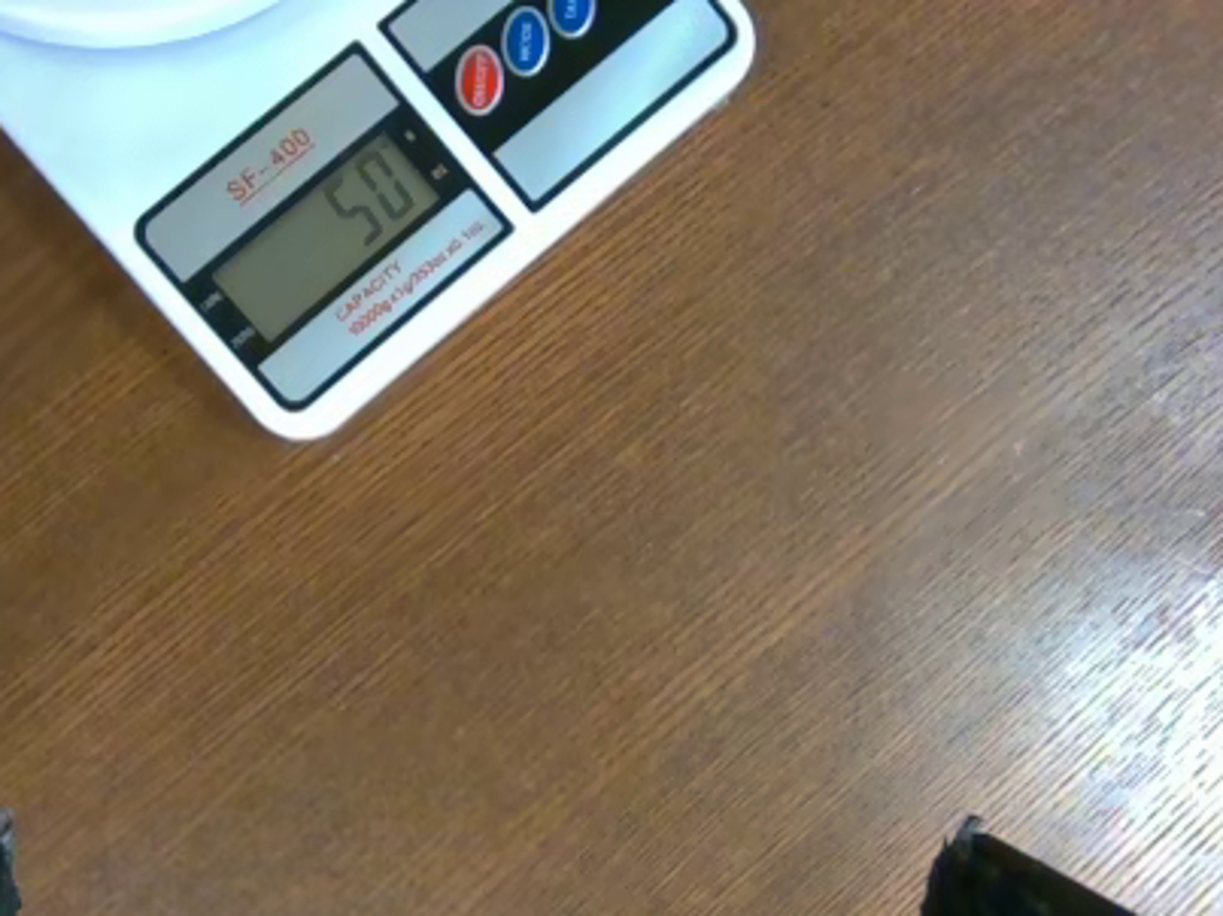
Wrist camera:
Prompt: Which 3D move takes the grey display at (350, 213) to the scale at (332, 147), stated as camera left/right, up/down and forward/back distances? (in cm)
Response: 0.4 centimeters left, 1.5 centimeters up, 0.3 centimeters back.

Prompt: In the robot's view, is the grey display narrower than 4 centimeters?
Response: Yes.

